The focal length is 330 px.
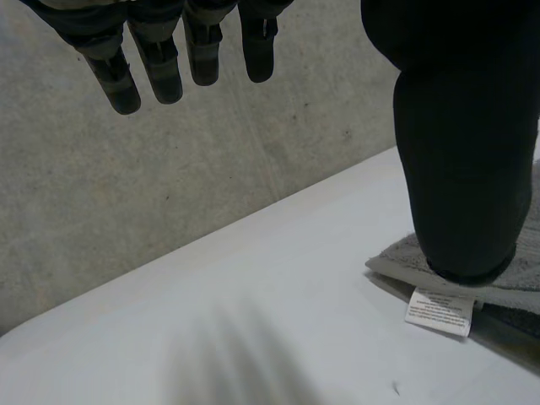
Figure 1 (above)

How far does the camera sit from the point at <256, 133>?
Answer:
around 68.5 centimetres
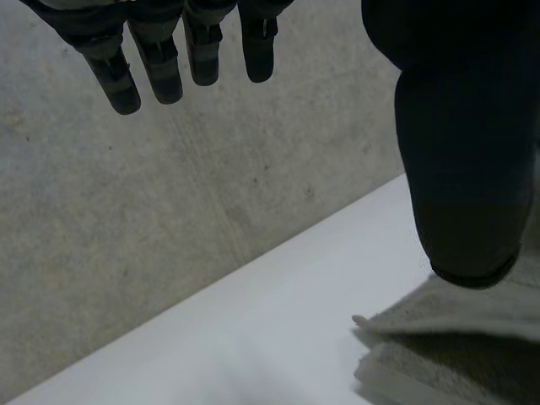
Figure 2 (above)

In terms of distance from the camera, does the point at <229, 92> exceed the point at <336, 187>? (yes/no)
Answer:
no
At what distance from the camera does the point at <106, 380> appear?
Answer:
around 46.3 centimetres
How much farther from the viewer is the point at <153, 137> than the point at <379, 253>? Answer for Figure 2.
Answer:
around 12.5 centimetres
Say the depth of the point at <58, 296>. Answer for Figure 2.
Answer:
around 55.7 centimetres
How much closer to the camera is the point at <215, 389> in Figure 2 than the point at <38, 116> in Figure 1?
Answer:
17.4 centimetres
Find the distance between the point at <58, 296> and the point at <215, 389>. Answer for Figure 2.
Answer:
around 35.4 centimetres
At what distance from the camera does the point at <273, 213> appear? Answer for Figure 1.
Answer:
around 64.9 centimetres
